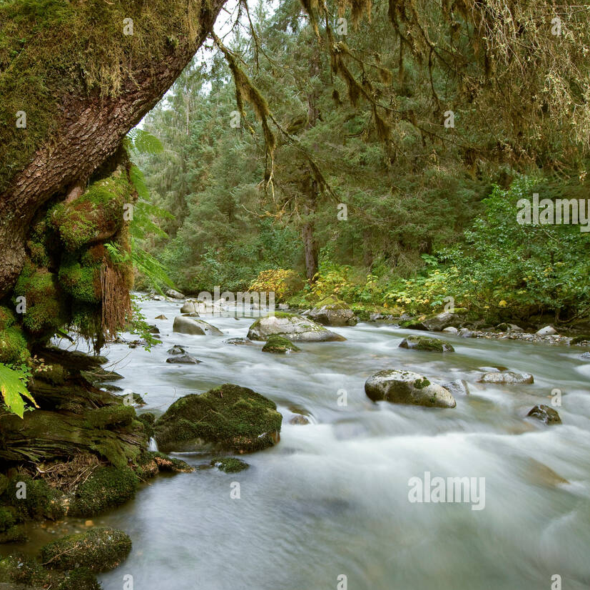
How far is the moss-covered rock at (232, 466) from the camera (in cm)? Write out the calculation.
Edges: (211, 466), (249, 464)
Real size ≈ 38.7 cm
Size in pixels = sqrt((249 - 211)^2 + (466 - 464)^2) = 38 px
Focal length ≈ 440 px
Distance = focal length * real size / size in pixels = 440 * 38.7 / 38 = 448.1 cm
